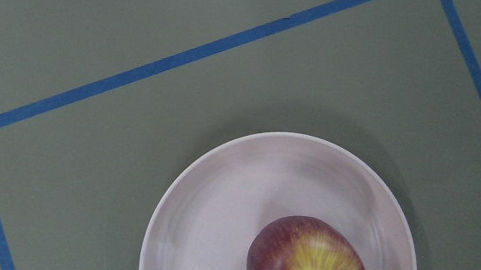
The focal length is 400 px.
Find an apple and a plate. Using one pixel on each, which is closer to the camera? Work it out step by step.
Apple: pixel (301, 261), depth ≈ 24.1 cm
Plate: pixel (261, 178), depth ≈ 30.7 cm
Comparison: 24.1 < 30.7
Closer: apple
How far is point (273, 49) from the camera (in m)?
0.32
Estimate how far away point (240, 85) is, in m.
0.32
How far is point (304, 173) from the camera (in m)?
0.31
